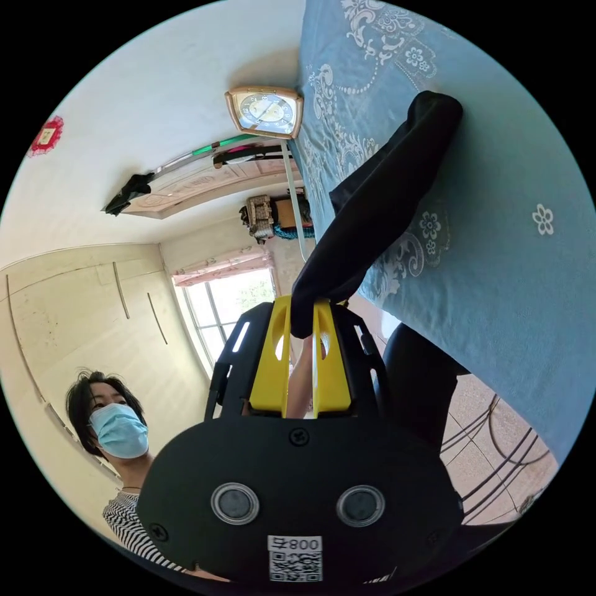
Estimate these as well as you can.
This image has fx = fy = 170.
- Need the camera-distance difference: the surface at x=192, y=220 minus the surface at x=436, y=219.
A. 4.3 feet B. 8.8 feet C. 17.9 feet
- B
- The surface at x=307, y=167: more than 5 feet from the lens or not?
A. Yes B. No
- B
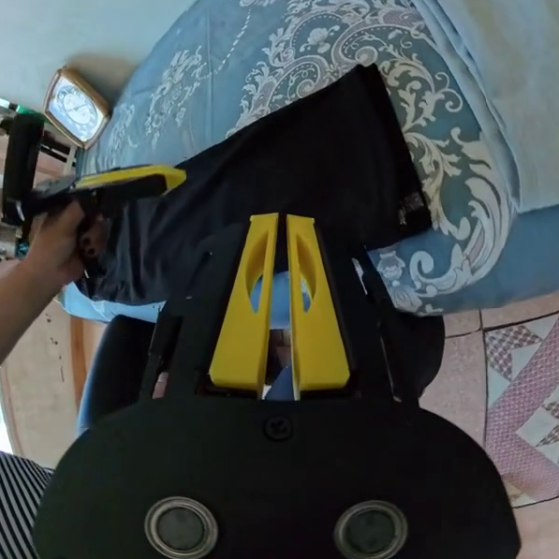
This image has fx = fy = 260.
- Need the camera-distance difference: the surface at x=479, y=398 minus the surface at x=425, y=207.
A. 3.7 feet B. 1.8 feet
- B
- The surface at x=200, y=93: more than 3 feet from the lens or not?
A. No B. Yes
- A
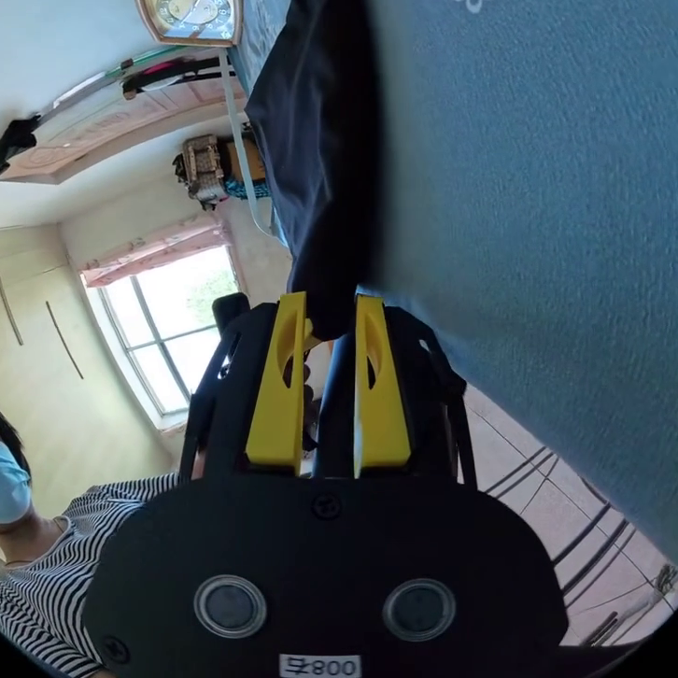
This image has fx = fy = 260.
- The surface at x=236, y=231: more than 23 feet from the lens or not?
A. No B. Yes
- A
